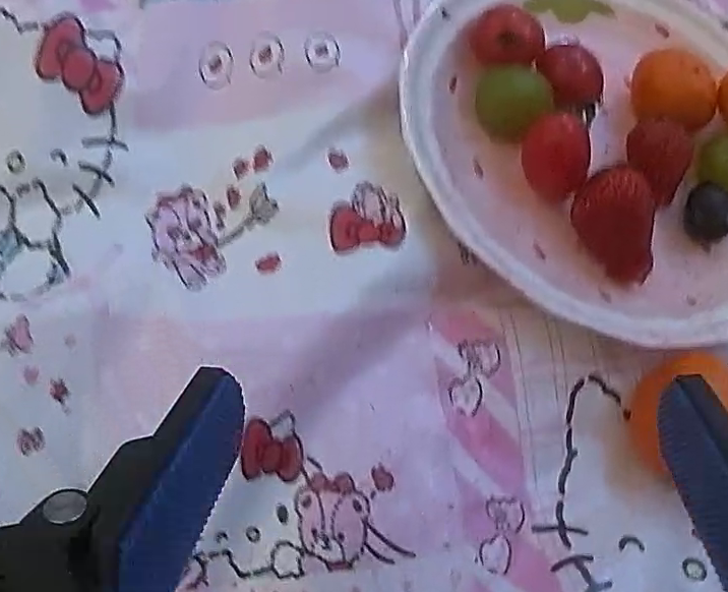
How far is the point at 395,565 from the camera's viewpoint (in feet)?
0.59

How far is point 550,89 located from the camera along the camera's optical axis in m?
0.24

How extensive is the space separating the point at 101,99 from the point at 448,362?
16.6cm

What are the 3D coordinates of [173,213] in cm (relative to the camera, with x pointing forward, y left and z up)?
(22.3, 7.1, 2.9)

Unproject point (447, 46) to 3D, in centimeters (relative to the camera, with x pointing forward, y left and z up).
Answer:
(24.6, -3.4, 10.5)

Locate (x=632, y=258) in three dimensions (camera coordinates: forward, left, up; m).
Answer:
(0.219, -0.100, 0.012)

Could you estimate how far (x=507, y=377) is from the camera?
21.0 cm

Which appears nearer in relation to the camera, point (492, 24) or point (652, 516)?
point (652, 516)

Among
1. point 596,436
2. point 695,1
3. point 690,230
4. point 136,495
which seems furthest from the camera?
point 695,1

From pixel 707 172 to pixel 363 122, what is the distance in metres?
0.15

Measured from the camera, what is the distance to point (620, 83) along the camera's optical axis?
268mm

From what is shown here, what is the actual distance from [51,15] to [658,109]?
0.878 feet

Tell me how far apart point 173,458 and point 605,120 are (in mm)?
242

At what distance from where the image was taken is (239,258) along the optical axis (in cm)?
21.5

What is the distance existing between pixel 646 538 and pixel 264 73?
8.81 inches

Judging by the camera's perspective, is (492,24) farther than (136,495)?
Yes

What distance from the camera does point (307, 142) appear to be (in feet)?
0.76

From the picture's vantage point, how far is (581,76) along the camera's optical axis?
0.793 ft

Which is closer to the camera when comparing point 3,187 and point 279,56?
point 3,187

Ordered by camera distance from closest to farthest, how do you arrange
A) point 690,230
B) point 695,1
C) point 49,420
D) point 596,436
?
1. point 49,420
2. point 596,436
3. point 690,230
4. point 695,1

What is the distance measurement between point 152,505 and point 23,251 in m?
0.16

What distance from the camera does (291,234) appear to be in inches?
8.56

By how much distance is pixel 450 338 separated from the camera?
213 mm
